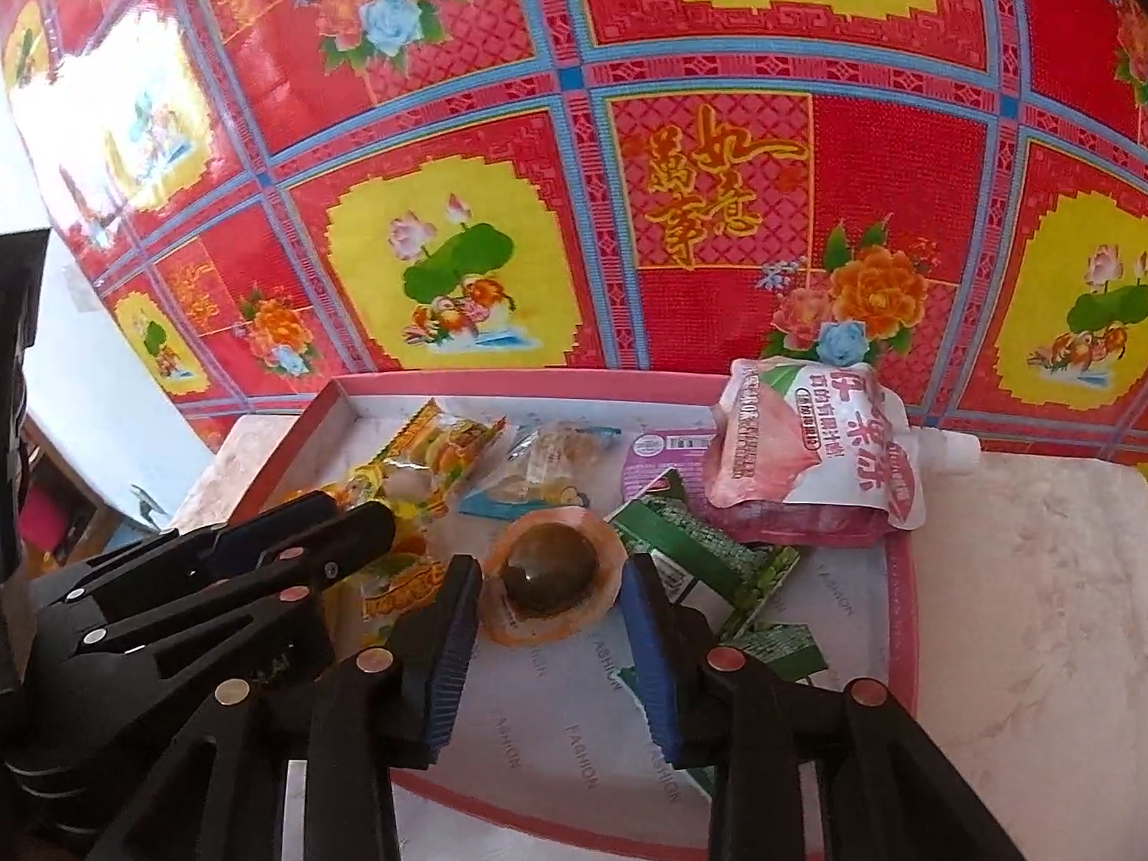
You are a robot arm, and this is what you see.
[request] How wide is the brown ball at 548,573, for grasping purposes? Tell me briefly.
[reply] In reality, the brown ball at 548,573 is 2.5 centimeters wide.
[request] farther from camera: the pink spouted pouch at 807,434 or the brown ball at 548,573? Use a full sentence.
[reply] Depth comparison of the pink spouted pouch at 807,434 and the brown ball at 548,573: the farther is the pink spouted pouch.
